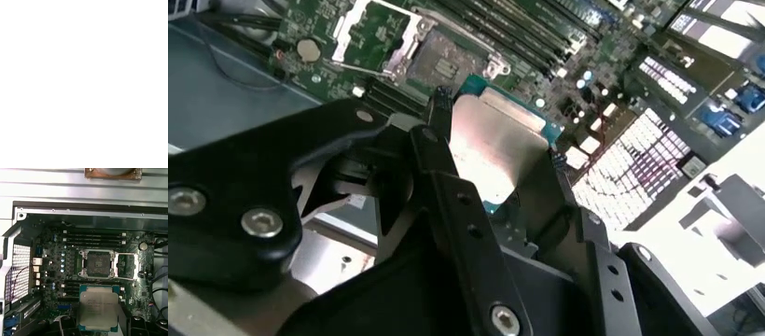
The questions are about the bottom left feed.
> What depth does the camera see the cpu at pixel [98, 308] at?
A) 434 millimetres
B) 152 millimetres
C) 257 millimetres
D) 733 millimetres
B
> If you measured from the camera, how much farther would the point at [11, 186] be than the point at [167, 324]?
A) 302 millimetres
B) 64 millimetres
C) 139 millimetres
D) 29 millimetres
A
> Looking at this photo, would you say the point at [94, 285] is nearer to the camera than the point at [157, 250]?
A) No
B) Yes
B
> Along the viewing direction, how far away is the point at [71, 260]?
A) 357 millimetres
B) 172 millimetres
A
> How far from the camera would you say the point at [54, 228] is?
A) 363 millimetres
B) 35 millimetres
C) 167 millimetres
D) 77 millimetres
A
> Between the point at [167, 324] and the cpu at pixel [98, 308], how far is it?
A) 71 millimetres
B) 136 millimetres
A
> If I'm looking through this camera, how far away is the point at [119, 240]?
A) 353 millimetres
B) 1128 millimetres
C) 520 millimetres
D) 766 millimetres
A
